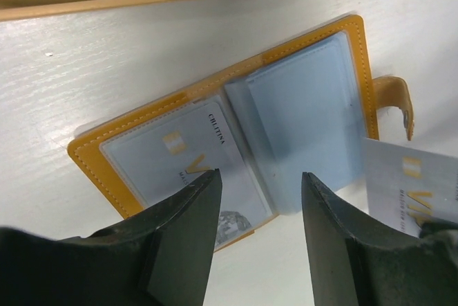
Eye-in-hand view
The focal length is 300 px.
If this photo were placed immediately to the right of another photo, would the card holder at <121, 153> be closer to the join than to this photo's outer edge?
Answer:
yes
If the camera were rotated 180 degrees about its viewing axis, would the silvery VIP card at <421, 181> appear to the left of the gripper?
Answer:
yes
